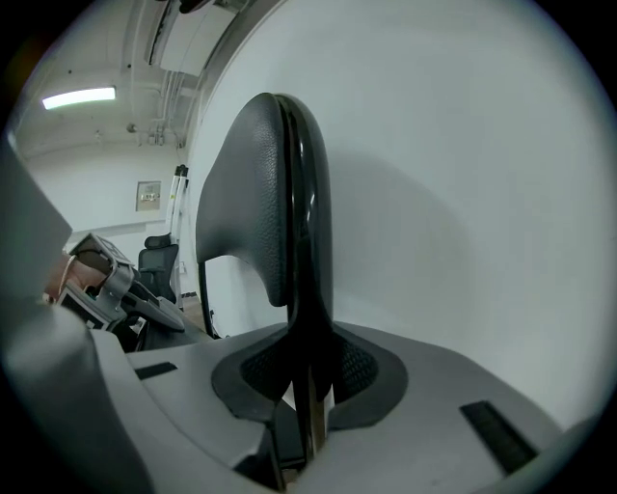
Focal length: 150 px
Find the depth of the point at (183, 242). About 190 centimetres
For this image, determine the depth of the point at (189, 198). About 132 centimetres
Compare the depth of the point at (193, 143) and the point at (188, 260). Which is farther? The point at (188, 260)
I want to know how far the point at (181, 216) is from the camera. About 156 centimetres
